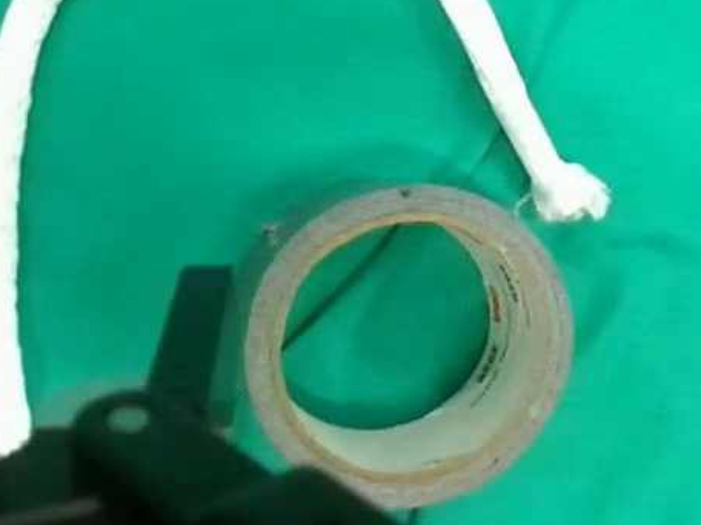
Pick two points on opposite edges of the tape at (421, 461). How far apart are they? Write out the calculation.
True size ≈ 9.4 cm
Edge pixels: (366, 194), (449, 497)
Size in the image = sqrt((449 - 366)^2 + (497 - 194)^2) = 314 px
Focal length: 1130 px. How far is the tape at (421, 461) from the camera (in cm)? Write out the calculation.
Depth = focal length * true size / size in the image = 1130 * 9.4 / 314 = 33.8 cm
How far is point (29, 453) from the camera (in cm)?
11.7
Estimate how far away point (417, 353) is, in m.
0.38
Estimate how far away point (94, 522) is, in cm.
11.1
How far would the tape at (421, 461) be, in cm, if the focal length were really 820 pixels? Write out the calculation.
Depth = focal length * true size / size in the image = 820 * 9.4 / 314 = 24.5 cm
